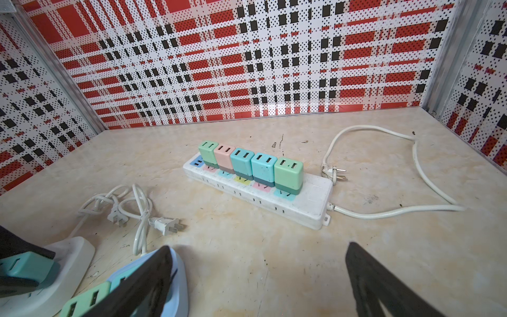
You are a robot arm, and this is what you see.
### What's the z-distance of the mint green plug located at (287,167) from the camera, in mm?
260 millimetres

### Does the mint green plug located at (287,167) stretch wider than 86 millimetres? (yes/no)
No

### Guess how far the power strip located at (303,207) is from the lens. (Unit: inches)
10.2 inches

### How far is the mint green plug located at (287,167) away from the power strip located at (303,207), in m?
0.059 metres

